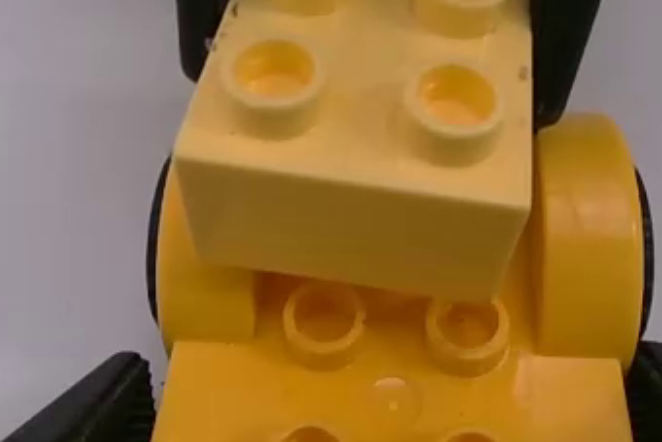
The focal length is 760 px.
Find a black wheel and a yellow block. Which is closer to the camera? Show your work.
Black wheel: pixel (156, 211), depth ≈ 9.5 cm
Yellow block: pixel (355, 139), depth ≈ 7.0 cm
Depths: 7.0 < 9.5
Closer: yellow block
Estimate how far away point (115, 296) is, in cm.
11.3
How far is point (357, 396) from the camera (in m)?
0.082
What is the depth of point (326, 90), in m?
0.071
